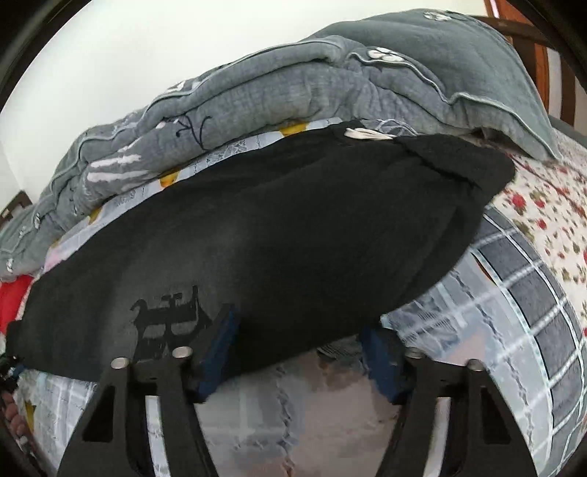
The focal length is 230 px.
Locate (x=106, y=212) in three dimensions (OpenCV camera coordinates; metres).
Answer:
(-0.412, -0.081, 0.355)

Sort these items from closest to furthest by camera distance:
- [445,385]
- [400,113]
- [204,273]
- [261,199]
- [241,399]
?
1. [445,385]
2. [241,399]
3. [204,273]
4. [261,199]
5. [400,113]

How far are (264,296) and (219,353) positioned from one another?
43mm

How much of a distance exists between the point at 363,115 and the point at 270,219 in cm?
28.6

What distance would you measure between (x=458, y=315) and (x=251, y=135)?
15.28 inches

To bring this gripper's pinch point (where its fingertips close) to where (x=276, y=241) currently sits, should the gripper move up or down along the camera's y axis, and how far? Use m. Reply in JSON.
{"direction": "up", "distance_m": 0.041}

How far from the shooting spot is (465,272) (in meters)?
0.115

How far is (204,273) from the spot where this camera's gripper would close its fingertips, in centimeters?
6.7

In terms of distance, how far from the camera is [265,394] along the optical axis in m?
0.099

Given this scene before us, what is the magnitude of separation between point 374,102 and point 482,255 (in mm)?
299

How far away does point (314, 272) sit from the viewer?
118mm

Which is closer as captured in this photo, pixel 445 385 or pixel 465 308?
pixel 445 385

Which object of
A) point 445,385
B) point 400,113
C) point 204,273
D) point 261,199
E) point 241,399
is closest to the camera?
point 445,385

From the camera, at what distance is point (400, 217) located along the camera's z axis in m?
0.119

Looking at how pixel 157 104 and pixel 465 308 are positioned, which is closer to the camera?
pixel 465 308

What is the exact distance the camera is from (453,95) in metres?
0.230

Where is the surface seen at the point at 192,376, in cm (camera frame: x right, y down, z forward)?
(-3.7, 4.4, 6.4)

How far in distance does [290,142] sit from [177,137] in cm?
19.6

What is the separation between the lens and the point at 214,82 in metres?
0.273

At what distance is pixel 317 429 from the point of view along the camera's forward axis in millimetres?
80

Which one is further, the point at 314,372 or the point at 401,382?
the point at 314,372

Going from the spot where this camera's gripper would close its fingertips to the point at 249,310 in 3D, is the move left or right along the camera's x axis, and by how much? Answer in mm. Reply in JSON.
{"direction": "left", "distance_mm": 27}

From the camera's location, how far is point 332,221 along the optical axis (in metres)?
0.132

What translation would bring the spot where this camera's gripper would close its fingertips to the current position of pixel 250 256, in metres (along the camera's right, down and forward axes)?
(-0.030, -0.032, 0.006)

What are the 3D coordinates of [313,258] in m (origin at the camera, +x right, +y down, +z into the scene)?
(0.009, 0.005, 0.122)

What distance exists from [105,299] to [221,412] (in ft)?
0.479

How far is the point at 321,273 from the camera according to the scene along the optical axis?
0.382 feet
